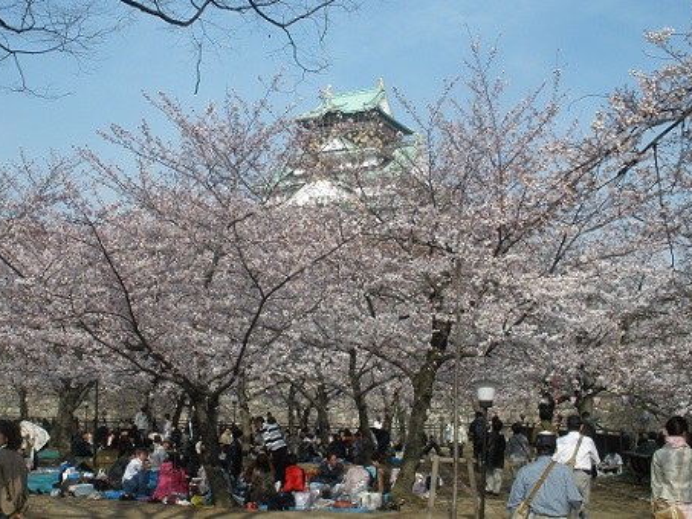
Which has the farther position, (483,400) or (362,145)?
(362,145)

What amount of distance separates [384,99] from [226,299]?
30667 mm

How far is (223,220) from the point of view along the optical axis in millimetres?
12839

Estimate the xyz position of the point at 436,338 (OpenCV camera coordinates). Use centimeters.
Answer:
(143, 125, 1310)

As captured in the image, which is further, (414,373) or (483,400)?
(414,373)

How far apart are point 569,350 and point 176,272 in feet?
23.4

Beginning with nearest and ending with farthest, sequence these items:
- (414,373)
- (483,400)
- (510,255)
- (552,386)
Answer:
(483,400)
(510,255)
(414,373)
(552,386)

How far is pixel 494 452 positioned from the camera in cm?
1465

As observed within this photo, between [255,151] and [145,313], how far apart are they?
4407 mm

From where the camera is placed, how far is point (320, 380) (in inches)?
678

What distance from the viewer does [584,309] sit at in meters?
13.8

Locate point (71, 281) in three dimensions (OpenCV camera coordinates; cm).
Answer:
(-394, 32, 1151)

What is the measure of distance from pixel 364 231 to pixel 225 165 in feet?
10.5

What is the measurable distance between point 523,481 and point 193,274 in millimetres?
8453

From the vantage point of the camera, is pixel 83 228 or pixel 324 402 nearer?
pixel 83 228

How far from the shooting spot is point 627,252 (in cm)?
1536

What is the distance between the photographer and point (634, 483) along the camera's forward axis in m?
17.6

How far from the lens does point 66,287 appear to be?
1131 cm

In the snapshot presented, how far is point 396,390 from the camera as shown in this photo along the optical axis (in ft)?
64.0

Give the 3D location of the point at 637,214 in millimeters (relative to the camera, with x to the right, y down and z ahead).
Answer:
(4599, -712, 13138)

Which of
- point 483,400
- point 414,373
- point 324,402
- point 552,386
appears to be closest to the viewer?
point 483,400

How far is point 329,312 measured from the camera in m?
14.1

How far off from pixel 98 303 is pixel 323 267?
4136mm
